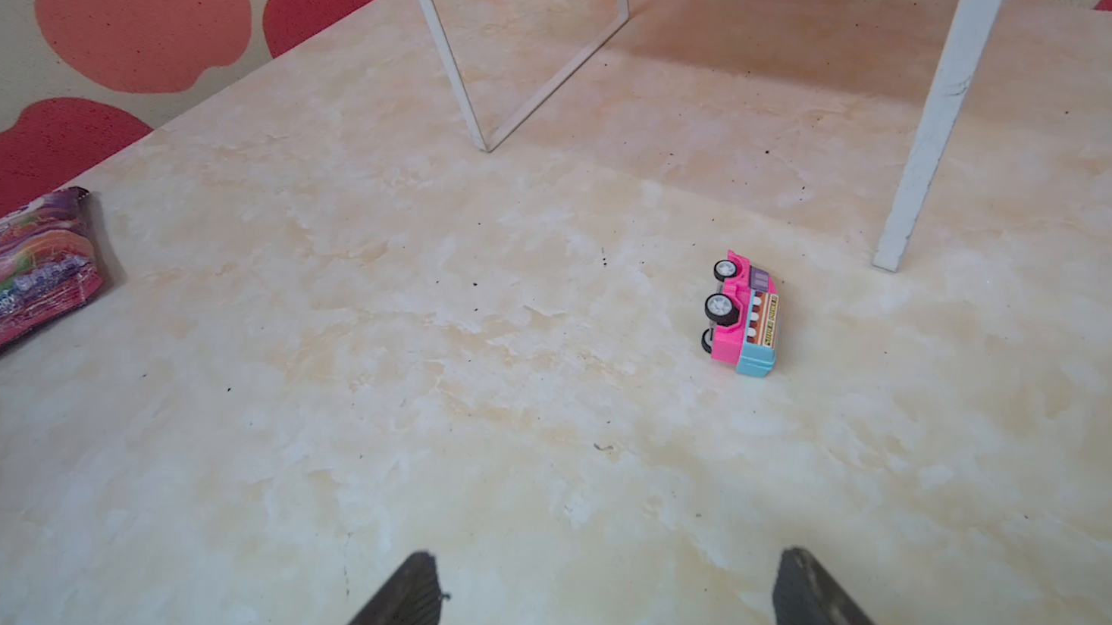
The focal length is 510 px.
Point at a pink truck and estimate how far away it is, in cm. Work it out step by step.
Position in the image: (743, 309)
Opposite edges: (736, 369), (747, 260)
Size in the image = √((747 - 736)² + (369 - 260)²) = 110 px
Actual size ≈ 4.9 cm
Distance from the camera = focal length · actual size / size in the image = 510 · 4.9 / 110 = 22.7 cm
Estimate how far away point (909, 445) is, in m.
0.211
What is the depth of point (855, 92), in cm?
35.9
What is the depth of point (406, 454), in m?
0.249
